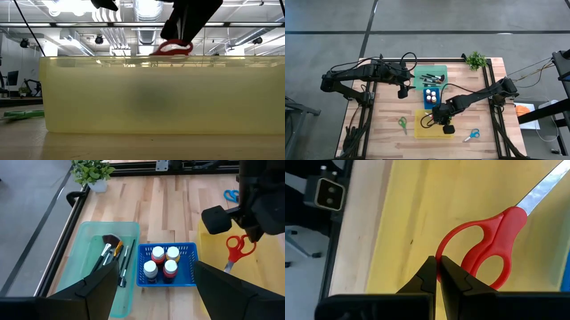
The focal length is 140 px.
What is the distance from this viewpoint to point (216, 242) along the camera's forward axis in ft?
1.438

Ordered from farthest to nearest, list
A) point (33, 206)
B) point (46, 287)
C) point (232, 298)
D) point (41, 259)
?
point (33, 206) > point (41, 259) > point (46, 287) > point (232, 298)

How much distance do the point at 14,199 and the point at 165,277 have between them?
2.655 m

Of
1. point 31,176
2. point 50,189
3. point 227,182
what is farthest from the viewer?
point 31,176

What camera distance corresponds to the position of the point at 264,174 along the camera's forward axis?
207 mm

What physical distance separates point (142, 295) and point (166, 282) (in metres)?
0.074

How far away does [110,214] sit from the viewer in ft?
1.779

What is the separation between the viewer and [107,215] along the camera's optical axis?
541 mm

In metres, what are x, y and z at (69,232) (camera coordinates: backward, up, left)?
(-0.499, 0.032, 0.259)

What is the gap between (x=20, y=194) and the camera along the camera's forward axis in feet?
6.854

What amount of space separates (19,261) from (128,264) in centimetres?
168.5

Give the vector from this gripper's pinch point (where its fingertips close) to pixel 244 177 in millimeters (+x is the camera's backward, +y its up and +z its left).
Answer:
(-119, 121, -151)

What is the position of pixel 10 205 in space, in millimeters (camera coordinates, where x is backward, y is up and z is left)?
(-1999, 511, 1866)

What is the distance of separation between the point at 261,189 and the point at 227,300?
0.230 m

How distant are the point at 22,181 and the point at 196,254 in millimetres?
2969

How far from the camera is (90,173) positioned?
0.489 m

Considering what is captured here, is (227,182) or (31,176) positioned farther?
(31,176)

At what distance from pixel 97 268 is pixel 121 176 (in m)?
0.433

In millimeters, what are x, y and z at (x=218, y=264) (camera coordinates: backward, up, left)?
(-404, -64, -209)

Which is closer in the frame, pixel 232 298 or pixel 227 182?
pixel 232 298

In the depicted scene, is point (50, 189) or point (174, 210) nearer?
point (174, 210)

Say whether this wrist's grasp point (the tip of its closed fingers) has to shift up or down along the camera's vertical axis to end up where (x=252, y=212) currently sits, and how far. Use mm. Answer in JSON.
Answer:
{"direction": "up", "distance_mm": 69}

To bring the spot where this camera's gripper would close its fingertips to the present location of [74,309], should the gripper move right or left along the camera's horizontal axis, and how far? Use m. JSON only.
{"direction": "left", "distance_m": 0.034}

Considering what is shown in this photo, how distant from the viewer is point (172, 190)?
56.9 cm

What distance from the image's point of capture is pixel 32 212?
6.134 ft

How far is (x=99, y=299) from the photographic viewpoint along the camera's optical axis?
0.071 m

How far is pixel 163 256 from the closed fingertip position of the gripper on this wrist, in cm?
23.8
